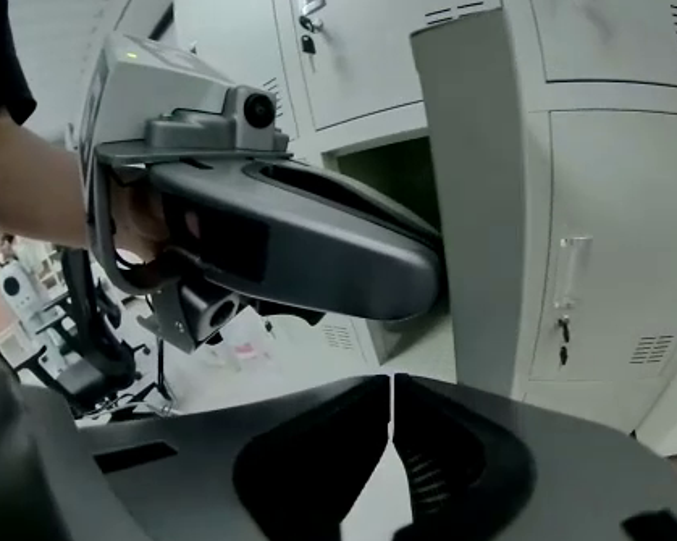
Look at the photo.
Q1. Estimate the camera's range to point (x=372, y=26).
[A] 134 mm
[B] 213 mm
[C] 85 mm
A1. [B] 213 mm

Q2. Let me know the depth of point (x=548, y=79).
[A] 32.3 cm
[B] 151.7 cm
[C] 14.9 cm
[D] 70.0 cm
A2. [C] 14.9 cm

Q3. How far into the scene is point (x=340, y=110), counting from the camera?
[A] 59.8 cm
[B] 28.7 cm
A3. [B] 28.7 cm

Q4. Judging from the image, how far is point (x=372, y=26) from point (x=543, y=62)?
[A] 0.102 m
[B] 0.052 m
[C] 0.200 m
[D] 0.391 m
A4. [C] 0.200 m

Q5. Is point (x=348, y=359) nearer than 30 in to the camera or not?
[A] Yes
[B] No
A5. [A] Yes

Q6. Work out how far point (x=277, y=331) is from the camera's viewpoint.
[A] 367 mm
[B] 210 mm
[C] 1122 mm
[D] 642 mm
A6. [D] 642 mm

